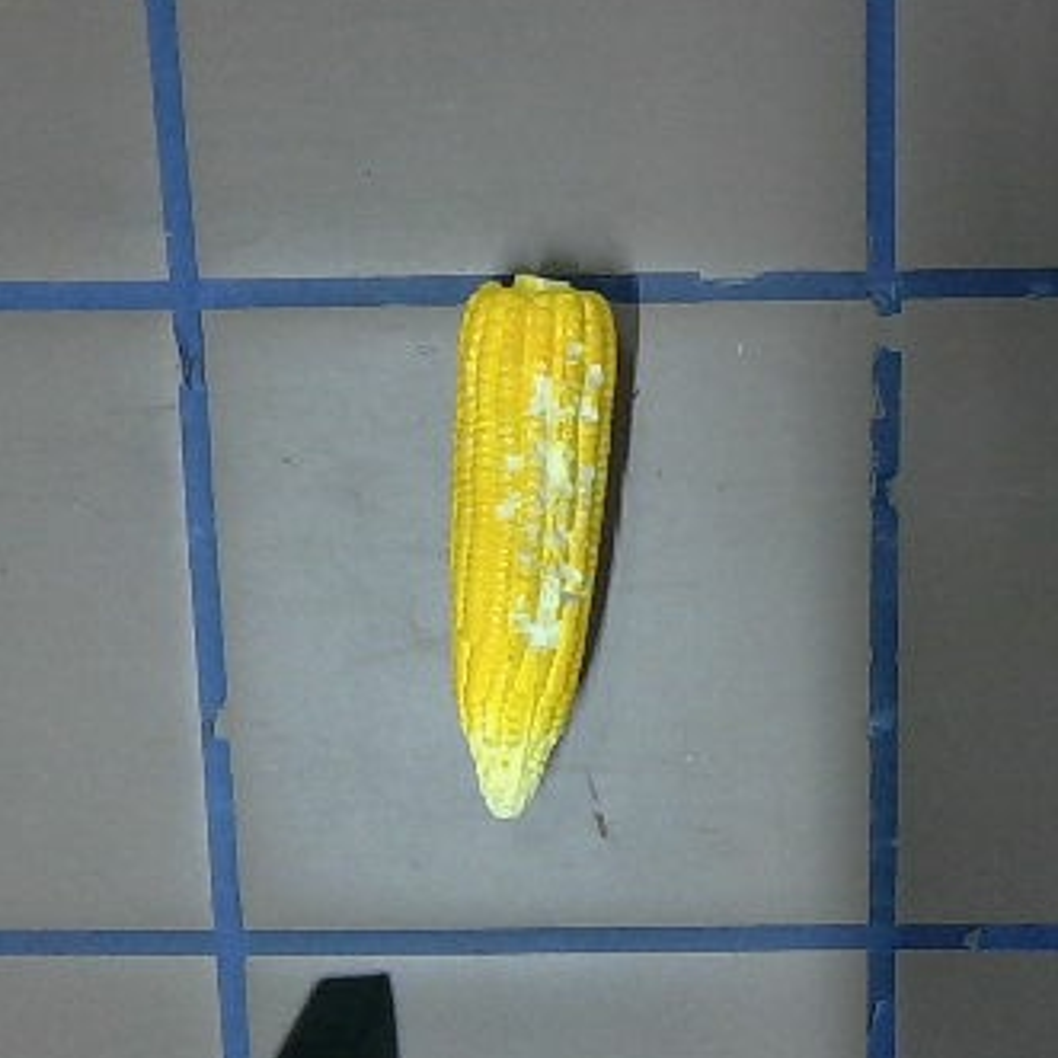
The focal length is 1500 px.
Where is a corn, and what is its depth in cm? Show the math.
Position in the image: (535, 532)
Opposite edges: (510, 820), (545, 278)
Apparent size = √((545 - 510)² + (820 - 278)²) = 543 px
Physical size ≈ 18.2 cm
Depth = focal length · physical size / apparent size = 1500 · 18.2 / 543 = 50.3 cm
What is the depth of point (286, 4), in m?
0.483
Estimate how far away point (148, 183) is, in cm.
49.6
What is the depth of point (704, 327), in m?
0.504
